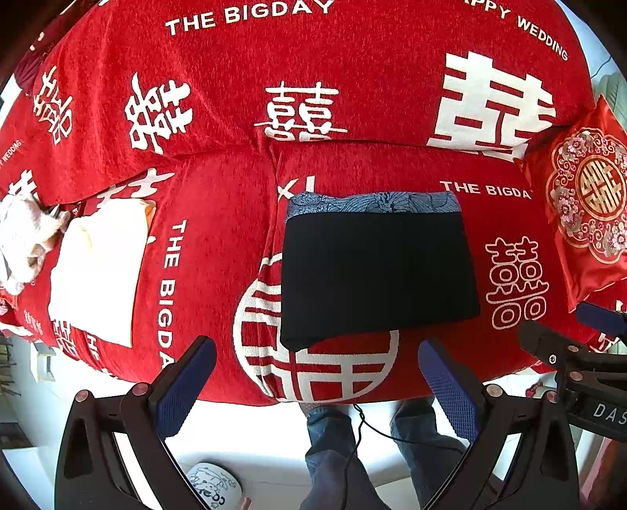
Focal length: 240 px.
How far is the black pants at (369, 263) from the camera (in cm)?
32.9
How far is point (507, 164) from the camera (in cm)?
45.8
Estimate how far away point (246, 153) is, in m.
0.502
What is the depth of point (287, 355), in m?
0.368
